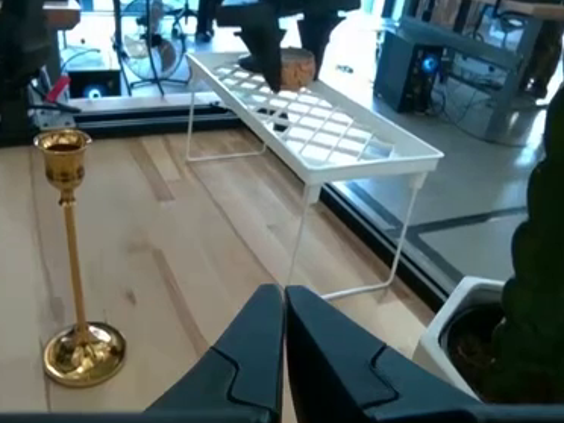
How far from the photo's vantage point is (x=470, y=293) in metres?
0.30

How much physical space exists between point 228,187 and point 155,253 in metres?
0.18

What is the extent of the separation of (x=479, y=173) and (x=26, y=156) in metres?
2.68

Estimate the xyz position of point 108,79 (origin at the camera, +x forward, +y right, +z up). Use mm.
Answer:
(2242, -805, 610)

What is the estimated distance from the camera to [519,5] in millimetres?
3006

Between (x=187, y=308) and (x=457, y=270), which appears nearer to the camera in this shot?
(x=187, y=308)

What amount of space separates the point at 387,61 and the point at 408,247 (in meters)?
3.34

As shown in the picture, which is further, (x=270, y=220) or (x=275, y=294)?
(x=270, y=220)

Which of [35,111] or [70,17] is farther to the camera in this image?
[70,17]

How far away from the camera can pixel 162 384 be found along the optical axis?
0.38 meters

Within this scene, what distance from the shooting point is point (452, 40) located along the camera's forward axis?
3.42 metres

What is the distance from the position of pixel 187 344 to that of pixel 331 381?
367 mm

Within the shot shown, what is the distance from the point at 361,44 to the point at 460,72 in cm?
88.0

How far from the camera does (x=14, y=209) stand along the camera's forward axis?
1.817 feet

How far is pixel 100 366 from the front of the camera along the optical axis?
0.37m

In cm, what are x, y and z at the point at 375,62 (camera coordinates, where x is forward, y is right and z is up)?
(400.5, 73.2, 117.7)

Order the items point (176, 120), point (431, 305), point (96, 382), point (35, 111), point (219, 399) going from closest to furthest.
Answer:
point (219, 399)
point (96, 382)
point (431, 305)
point (35, 111)
point (176, 120)

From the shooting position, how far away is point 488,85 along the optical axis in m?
3.44

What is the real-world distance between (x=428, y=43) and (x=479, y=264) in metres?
1.90

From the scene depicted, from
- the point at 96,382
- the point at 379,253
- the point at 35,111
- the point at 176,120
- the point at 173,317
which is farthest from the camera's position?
the point at 176,120

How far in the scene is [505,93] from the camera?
3247mm

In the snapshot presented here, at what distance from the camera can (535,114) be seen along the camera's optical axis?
3619 mm

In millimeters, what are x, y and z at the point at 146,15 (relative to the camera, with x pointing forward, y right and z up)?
(3495, -974, 1399)
